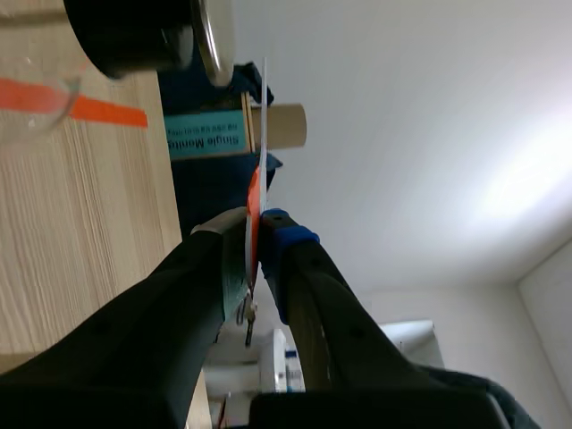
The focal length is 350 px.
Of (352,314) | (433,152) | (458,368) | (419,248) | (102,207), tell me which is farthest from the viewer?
(458,368)

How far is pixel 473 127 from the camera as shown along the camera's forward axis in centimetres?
126.1

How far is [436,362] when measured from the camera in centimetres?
241.4

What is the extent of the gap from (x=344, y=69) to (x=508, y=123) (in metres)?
0.662

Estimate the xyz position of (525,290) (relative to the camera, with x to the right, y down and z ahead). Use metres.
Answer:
(1.611, 0.540, 2.374)

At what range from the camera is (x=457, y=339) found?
236.7cm

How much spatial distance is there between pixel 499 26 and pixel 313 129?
0.625m

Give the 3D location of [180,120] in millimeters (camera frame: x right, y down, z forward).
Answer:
(-172, -142, 539)

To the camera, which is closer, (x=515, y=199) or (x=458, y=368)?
(x=515, y=199)

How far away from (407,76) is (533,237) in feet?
4.544

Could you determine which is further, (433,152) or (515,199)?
(515,199)

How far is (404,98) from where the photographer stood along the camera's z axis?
1157mm

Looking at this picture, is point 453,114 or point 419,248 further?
point 419,248

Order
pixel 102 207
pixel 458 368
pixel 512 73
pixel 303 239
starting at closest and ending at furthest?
1. pixel 303 239
2. pixel 102 207
3. pixel 512 73
4. pixel 458 368

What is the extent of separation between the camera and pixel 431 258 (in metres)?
2.105

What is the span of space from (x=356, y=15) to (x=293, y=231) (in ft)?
3.305

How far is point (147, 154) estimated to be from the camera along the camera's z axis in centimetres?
41.2

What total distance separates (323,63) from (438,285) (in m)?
1.926

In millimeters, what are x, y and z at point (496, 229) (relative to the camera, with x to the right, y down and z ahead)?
(1085, 89, 1836)

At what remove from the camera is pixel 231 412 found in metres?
2.204

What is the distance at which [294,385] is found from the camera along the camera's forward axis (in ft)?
7.712

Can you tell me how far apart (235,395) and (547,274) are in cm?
211.9

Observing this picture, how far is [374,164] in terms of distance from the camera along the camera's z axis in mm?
1411
